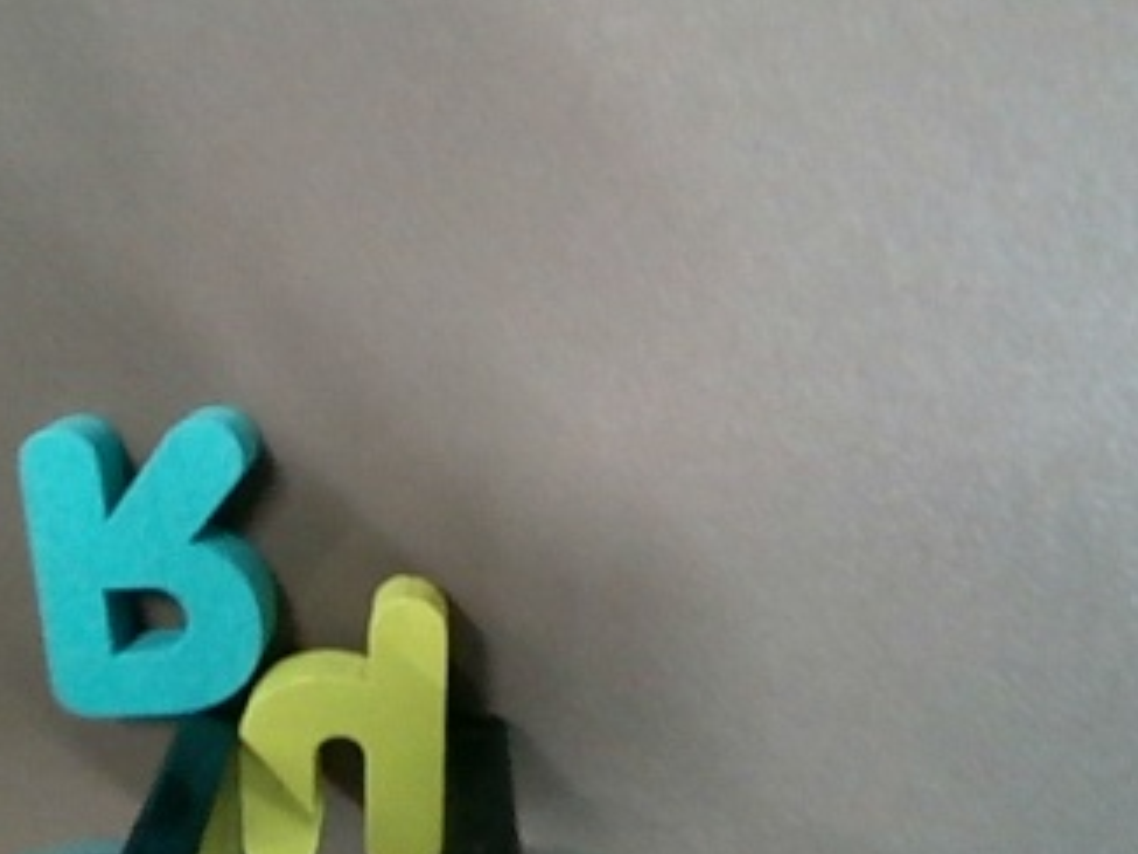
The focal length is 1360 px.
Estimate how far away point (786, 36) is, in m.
0.14
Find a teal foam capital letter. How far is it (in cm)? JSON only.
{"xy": [117, 537], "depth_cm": 14.4}
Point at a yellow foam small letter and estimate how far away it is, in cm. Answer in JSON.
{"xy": [383, 694], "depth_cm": 14.5}
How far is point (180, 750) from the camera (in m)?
0.15
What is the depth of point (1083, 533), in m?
0.15
